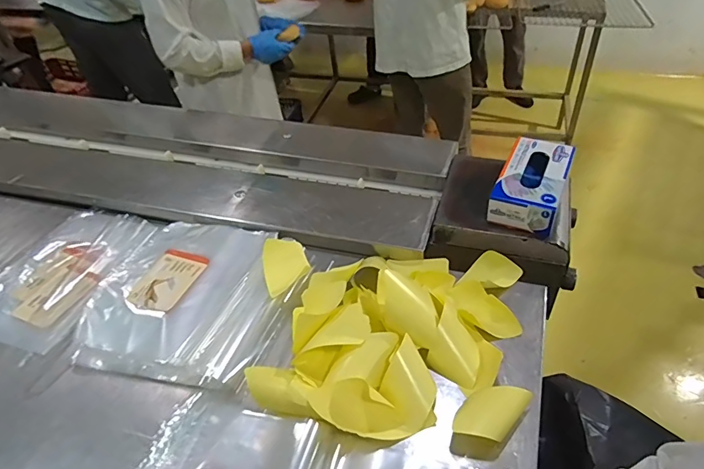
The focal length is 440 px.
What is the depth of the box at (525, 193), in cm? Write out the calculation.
Edges: (544, 140), (516, 229)
Physical size ≈ 19.3 cm
Size in the image = √((544 - 516)² + (229 - 140)²) = 93 px
Depth = focal length × physical size / size in the image = 440 × 19.3 / 93 = 91.3 cm
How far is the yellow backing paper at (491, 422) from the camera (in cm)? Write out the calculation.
Edges: (510, 385), (464, 457)
Physical size ≈ 12.2 cm
Size in the image = √((510 - 464)² + (457 - 385)²) = 85 px
Depth = focal length × physical size / size in the image = 440 × 12.2 / 85 = 63.2 cm
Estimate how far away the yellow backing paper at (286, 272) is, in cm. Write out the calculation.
Edges: (276, 238), (276, 298)
Physical size ≈ 11.2 cm
Size in the image = 298 - 238 = 60 px
Depth = focal length × physical size / size in the image = 440 × 11.2 / 60 = 82.1 cm
